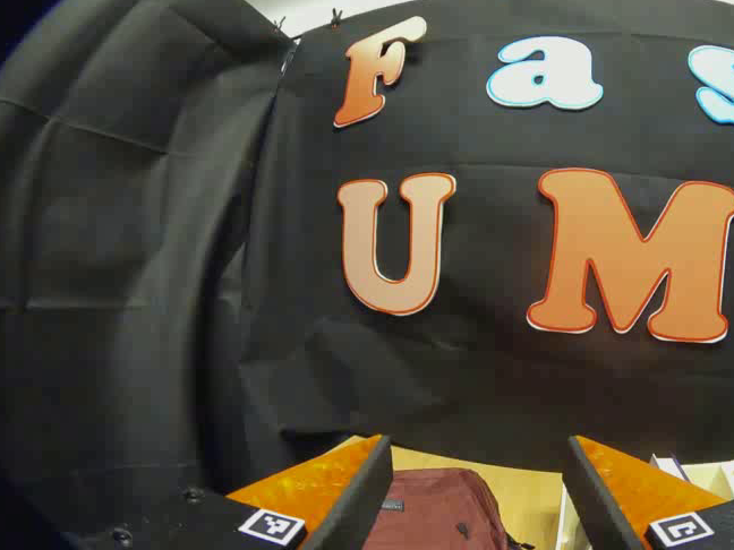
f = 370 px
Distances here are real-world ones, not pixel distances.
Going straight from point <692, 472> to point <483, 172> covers sixty-eight centimetres.
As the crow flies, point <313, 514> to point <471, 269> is fifty-nine centimetres.
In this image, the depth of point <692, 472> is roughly twenty-eight centimetres.
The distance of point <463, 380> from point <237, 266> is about sixty-four centimetres.
